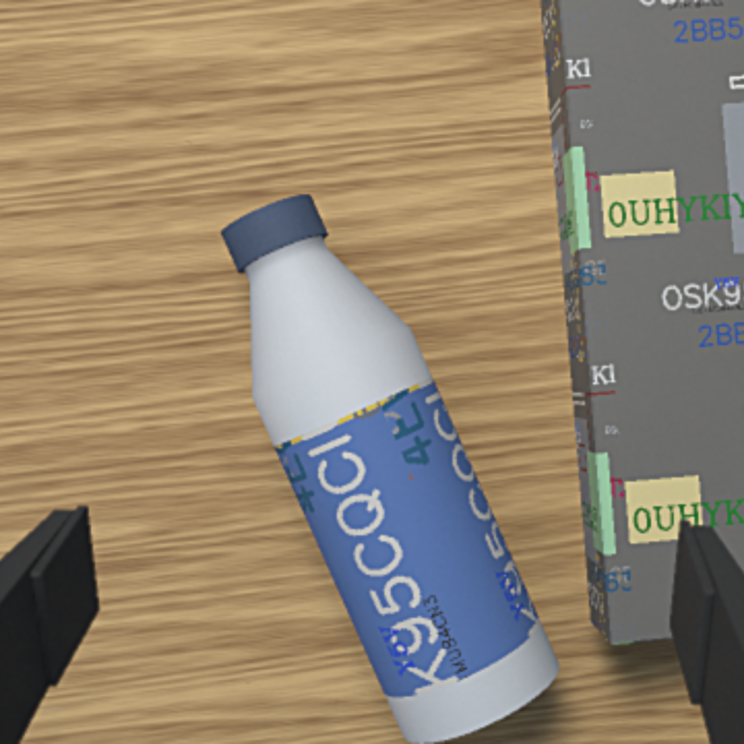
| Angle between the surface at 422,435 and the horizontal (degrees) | 38° |
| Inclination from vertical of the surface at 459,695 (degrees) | 80° |
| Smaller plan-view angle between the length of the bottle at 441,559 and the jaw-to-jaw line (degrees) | 65° |
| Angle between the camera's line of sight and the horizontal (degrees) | 90° |
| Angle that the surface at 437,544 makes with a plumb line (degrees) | 74° |
